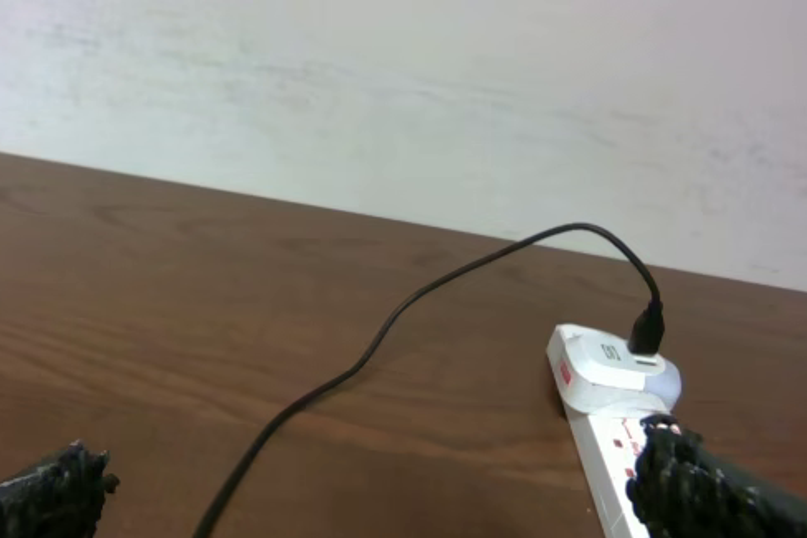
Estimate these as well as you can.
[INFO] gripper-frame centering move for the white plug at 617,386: 6.1 inches right, 4.3 inches down.
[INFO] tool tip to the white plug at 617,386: 10.6 inches.
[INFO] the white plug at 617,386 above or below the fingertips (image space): Above.
